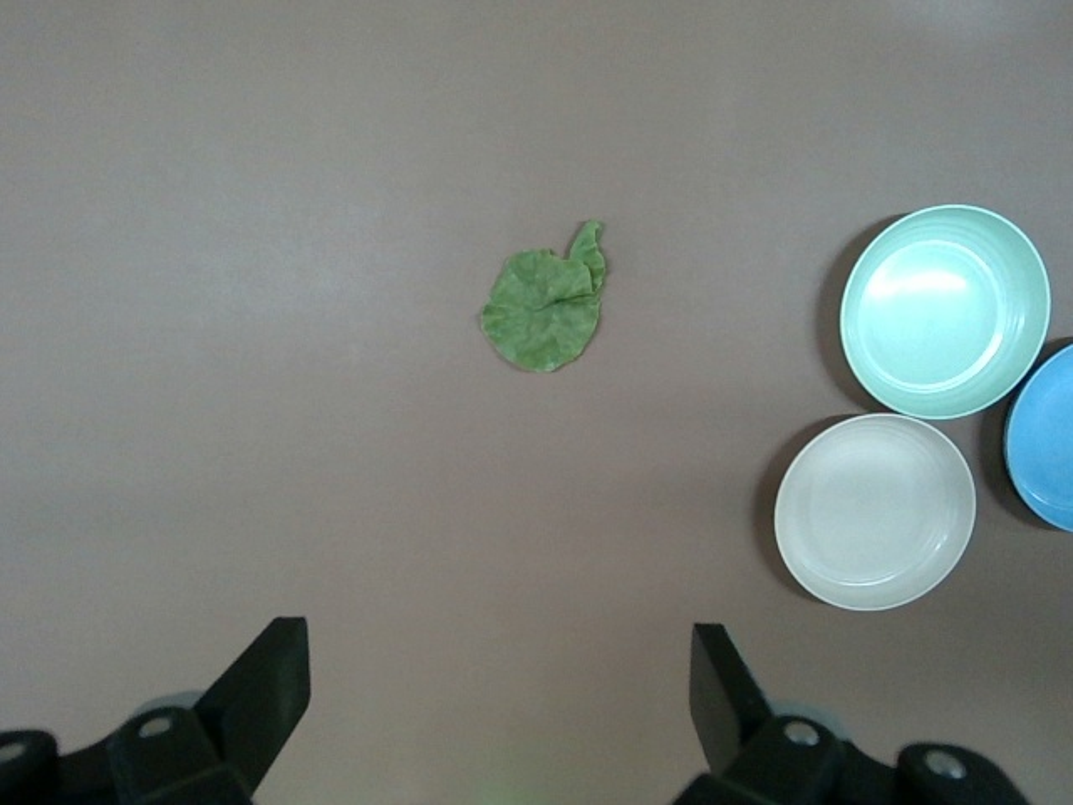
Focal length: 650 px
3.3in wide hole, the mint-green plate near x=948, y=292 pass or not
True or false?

false

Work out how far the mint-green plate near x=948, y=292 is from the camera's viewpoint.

around 24.2in

